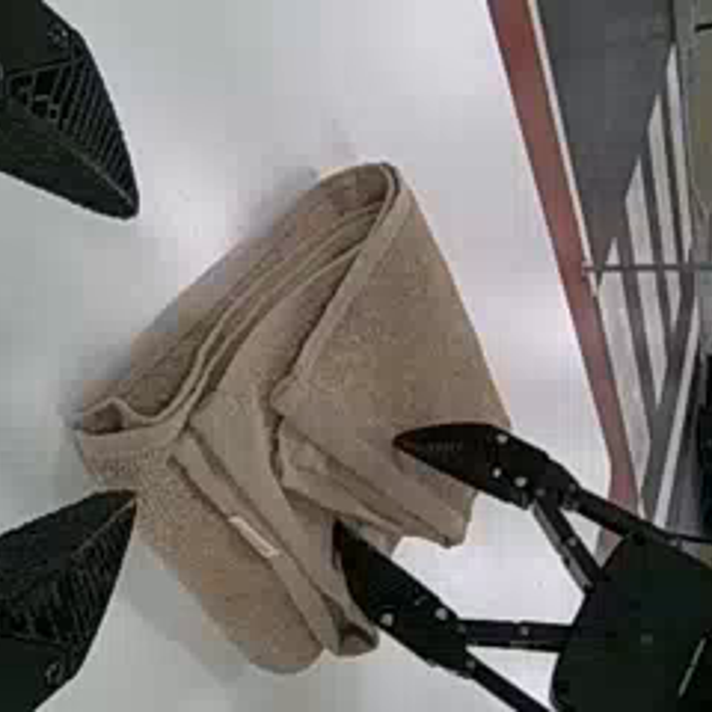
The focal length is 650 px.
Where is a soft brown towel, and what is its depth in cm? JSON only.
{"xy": [312, 357], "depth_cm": 30.1}
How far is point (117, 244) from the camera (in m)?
0.256
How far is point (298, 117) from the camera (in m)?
0.341
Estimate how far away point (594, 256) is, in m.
3.776
